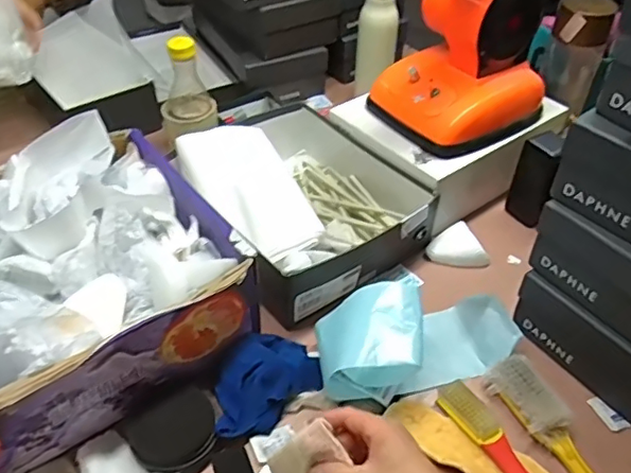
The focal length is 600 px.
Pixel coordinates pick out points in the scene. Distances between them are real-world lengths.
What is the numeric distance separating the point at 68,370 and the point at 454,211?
21.66 inches

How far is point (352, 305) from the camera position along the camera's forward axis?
65.8 centimetres

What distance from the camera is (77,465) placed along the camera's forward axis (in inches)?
23.92

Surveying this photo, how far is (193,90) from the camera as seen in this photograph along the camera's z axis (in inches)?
37.58

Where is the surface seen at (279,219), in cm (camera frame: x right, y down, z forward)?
(-4.7, -2.2, 77.9)

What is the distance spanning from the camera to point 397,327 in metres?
0.620

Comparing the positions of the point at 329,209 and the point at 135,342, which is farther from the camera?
the point at 329,209

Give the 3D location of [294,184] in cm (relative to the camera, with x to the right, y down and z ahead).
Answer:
(-2.8, -6.9, 79.9)

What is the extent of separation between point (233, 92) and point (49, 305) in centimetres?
64.8

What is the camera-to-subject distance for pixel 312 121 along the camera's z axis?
0.935m

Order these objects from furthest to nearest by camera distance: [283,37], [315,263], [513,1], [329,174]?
[283,37] → [329,174] → [513,1] → [315,263]

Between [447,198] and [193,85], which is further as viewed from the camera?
[193,85]

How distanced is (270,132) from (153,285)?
0.452 metres

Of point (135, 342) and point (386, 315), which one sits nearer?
point (135, 342)

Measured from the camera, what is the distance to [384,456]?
45.9cm

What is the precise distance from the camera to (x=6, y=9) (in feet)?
2.998

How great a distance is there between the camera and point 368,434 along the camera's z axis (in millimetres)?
482

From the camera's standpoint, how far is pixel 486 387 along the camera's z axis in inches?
26.51

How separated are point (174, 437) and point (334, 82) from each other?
0.774m

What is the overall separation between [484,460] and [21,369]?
1.513 feet

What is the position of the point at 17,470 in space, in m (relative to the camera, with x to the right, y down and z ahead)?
(-0.298, 0.234, 0.588)

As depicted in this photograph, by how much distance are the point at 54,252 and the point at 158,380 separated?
17.5 cm

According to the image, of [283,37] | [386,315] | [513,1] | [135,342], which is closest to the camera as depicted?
[135,342]
